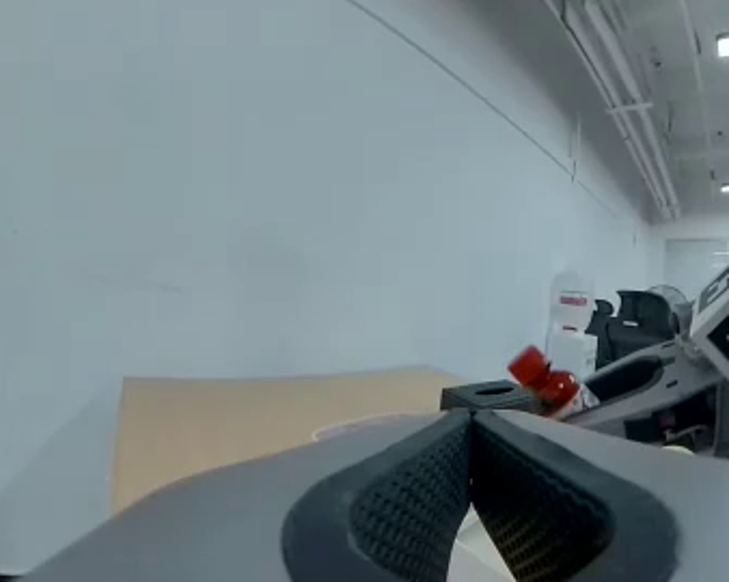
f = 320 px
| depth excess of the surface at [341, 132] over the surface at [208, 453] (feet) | 2 |
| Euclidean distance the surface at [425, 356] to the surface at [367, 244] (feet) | 2 |
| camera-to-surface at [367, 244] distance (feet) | 4 |
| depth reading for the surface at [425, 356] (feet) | 5 |
